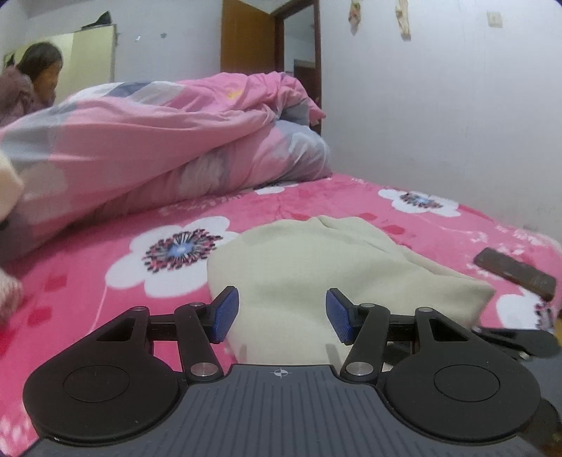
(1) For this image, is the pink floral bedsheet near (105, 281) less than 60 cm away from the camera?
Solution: yes
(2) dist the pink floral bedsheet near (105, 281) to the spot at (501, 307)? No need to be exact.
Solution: 54 cm
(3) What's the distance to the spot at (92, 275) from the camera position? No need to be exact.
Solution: 33 cm
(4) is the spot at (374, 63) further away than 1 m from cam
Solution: yes
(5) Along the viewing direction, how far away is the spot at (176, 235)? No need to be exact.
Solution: 46 cm
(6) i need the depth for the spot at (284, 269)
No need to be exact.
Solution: 24 cm
